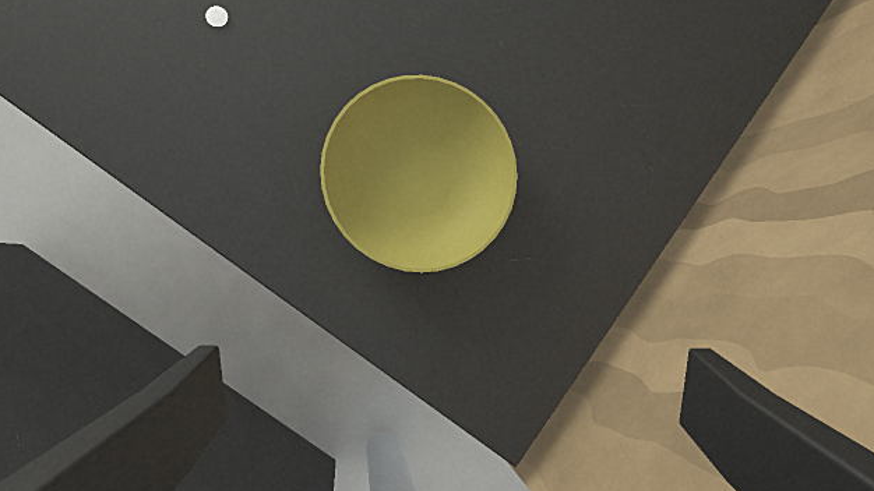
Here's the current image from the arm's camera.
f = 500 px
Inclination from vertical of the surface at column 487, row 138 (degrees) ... 35
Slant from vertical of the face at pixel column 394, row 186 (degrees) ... 90
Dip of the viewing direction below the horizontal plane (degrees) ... 80
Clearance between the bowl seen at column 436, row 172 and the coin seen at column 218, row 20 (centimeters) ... 15
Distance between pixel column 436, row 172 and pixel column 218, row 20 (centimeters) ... 24
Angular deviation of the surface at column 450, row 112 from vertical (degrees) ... 43
